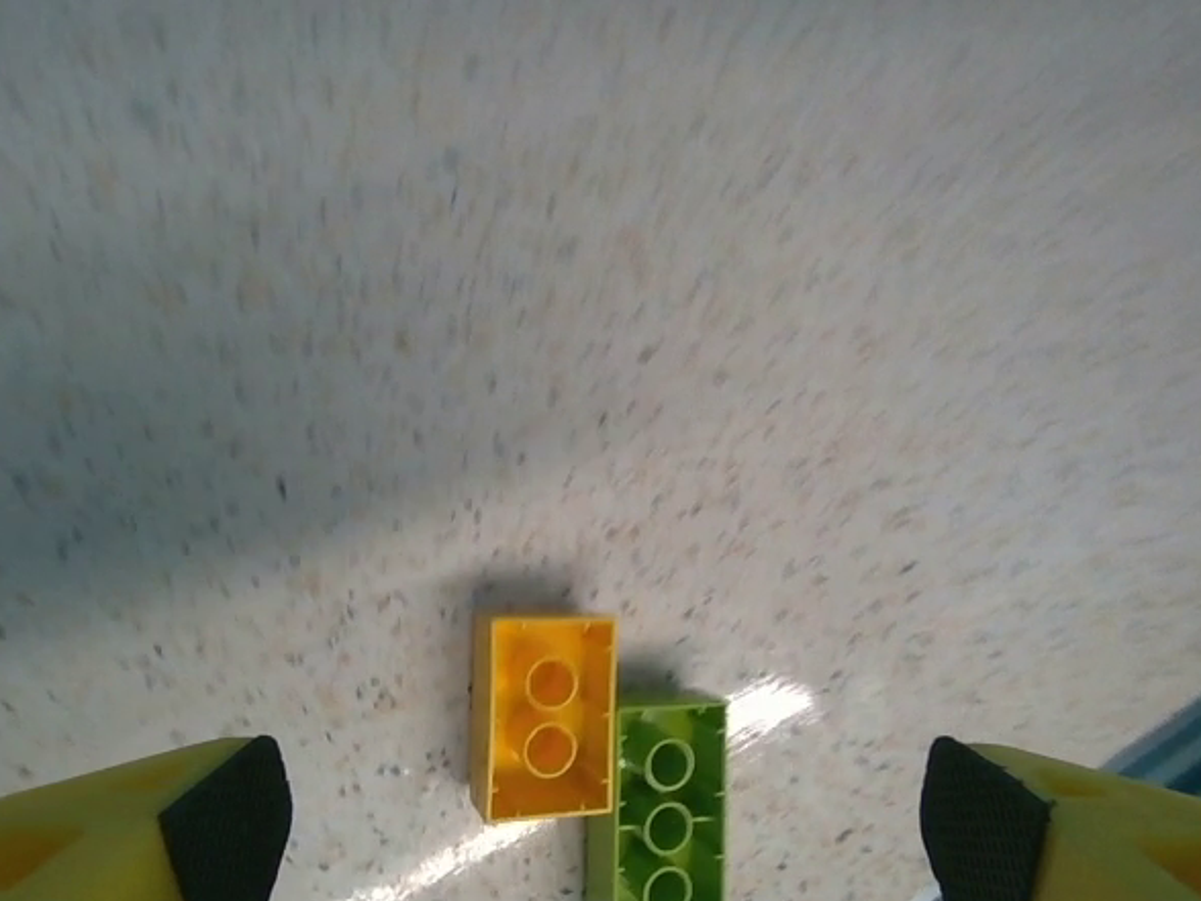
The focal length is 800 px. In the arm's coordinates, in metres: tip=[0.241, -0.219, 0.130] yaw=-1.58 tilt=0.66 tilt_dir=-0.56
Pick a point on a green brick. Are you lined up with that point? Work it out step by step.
Green brick: at (656, 852)
Going straight down, the gripper lands at: (435, 655)
Gap right in the image ~ 0.052 m
Gap up in the image ~ -0.049 m
Image right, in the arm's axes = (cos(yaw), sin(yaw)) = (cos(-1.58), sin(-1.58)) = (-0.009, -1.000)
Image up, in the arm's axes = (-sin(yaw), cos(yaw)) = (1.000, -0.009)
Move = gap right * image right + gap up * image up = 0.052 * (-0.009, -1.000) + (-0.049) * (1.000, -0.009) = (-0.049, -0.052) m
Goal = tip + move = (0.241, -0.219) + (-0.049, -0.052) = (0.192, -0.271) m
Length of the move = sqrt((-0.049)**2 + (-0.052)**2) = 0.071 m
Lined up (within 0.02 m)? 0.071 >= 0.02, so no
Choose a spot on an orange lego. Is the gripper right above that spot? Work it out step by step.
Orange lego: at (542, 669)
Going straight down, the gripper lands at: (435, 655)
Gap right in the image ~ 0.023 m
Gap up in the image ~ -0.002 m
Image right, in the arm's axes = (cos(yaw), sin(yaw)) = (cos(-1.58), sin(-1.58)) = (-0.009, -1.000)
Image up, in the arm's axes = (-sin(yaw), cos(yaw)) = (1.000, -0.009)
Move = gap right * image right + gap up * image up = 0.023 * (-0.009, -1.000) + (-0.002) * (1.000, -0.009) = (-0.002, -0.023) m
Goal = tip + move = (0.241, -0.219) + (-0.002, -0.023) = (0.239, -0.242) m
Length of the move = sqrt((-0.002)**2 + (-0.023)**2) = 0.023 m
Lined up (within 0.02 m)? 0.023 >= 0.02, so no
